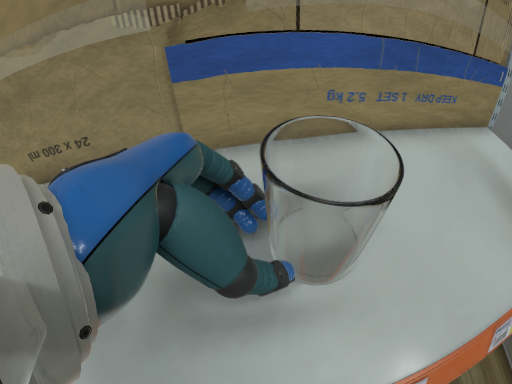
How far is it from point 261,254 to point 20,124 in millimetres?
330

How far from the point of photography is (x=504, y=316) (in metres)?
0.118

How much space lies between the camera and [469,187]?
0.227m

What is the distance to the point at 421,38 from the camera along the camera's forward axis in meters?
0.219

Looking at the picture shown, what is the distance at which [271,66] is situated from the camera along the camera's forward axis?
0.765 feet

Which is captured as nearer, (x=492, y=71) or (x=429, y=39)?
(x=429, y=39)

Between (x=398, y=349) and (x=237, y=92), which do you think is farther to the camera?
(x=237, y=92)

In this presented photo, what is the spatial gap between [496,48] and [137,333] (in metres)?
0.573

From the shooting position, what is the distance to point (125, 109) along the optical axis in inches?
9.46

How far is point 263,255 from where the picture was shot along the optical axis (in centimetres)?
19.1

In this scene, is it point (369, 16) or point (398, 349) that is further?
point (369, 16)

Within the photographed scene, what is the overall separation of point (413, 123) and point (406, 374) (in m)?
0.321

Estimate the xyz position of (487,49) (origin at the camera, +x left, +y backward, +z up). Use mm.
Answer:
(-353, -222, 217)

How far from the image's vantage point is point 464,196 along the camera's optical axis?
21.7cm

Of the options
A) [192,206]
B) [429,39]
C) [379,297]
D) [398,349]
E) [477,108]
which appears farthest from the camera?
[477,108]

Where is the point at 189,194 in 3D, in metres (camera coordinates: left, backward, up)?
(0.024, -0.087, -0.001)

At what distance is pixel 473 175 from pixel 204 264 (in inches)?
13.40

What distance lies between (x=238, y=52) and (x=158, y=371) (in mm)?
273

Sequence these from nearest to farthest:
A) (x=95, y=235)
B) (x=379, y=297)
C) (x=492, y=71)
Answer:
(x=95, y=235), (x=379, y=297), (x=492, y=71)

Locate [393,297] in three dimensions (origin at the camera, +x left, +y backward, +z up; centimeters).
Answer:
(-10.1, -15.5, -7.8)

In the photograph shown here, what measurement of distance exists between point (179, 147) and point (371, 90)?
0.256 m

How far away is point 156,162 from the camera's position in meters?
0.088

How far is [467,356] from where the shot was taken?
0.376 feet
